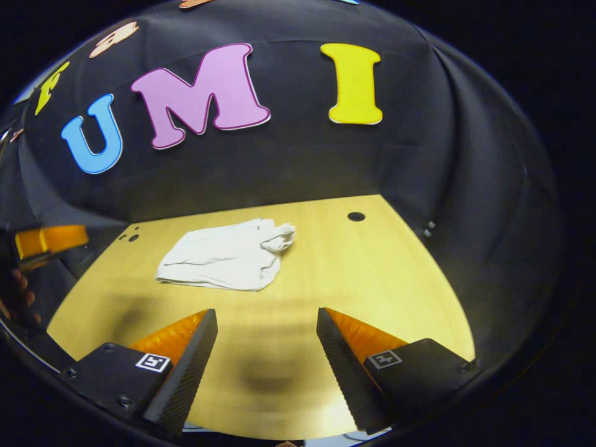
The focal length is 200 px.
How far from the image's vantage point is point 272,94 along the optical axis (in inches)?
16.19

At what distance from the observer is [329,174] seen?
63.7 cm

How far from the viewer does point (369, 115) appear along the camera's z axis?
476 mm

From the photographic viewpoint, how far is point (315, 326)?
1.048 feet

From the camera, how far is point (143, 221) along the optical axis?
0.698m

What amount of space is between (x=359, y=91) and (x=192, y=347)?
0.637 meters

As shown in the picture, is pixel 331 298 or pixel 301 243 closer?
pixel 331 298

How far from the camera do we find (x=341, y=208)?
0.672 meters

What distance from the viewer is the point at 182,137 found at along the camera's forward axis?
0.459m

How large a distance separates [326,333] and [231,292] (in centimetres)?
34.1

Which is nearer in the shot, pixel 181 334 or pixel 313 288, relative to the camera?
pixel 181 334

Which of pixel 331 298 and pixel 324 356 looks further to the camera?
pixel 331 298

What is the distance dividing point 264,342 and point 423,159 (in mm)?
768

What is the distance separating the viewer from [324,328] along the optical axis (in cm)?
12.5

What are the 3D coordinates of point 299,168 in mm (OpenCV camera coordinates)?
(9, -196, 608)

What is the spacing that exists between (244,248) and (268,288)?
13.2 cm

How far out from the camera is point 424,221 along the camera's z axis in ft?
2.369

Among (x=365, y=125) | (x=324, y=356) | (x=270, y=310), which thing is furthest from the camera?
(x=365, y=125)

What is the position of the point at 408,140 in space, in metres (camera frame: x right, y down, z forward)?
(0.386, -0.310, 0.543)

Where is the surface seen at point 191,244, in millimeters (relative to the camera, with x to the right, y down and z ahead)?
(-313, 72, 528)

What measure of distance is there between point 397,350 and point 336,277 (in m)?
0.357

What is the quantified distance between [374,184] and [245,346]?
0.678 metres

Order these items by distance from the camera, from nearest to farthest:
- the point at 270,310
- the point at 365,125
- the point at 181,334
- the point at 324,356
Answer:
the point at 181,334, the point at 324,356, the point at 270,310, the point at 365,125
